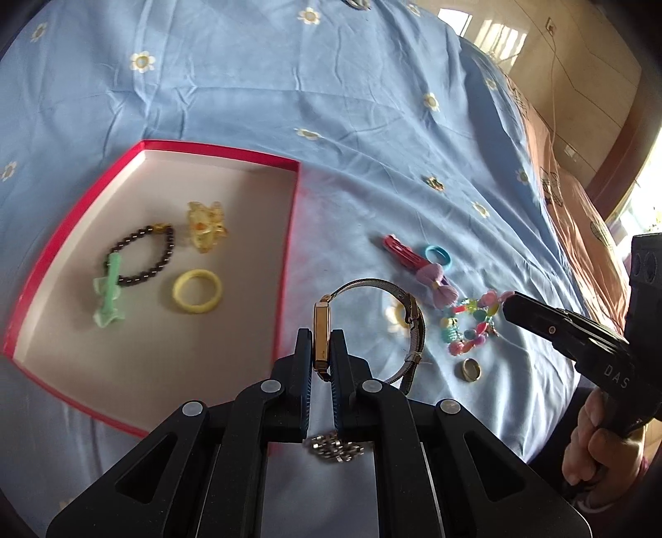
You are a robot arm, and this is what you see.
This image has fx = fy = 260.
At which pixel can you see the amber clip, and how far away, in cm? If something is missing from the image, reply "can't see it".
column 205, row 220, 19.0 centimetres

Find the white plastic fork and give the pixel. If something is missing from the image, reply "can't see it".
can't see it

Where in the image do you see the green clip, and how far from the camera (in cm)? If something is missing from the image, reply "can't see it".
column 108, row 296, 13.1 centimetres

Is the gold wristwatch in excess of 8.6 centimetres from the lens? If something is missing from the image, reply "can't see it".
Yes

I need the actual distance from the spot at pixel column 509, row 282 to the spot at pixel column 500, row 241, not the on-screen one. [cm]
7.3 centimetres

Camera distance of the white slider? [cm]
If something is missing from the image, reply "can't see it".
can't see it

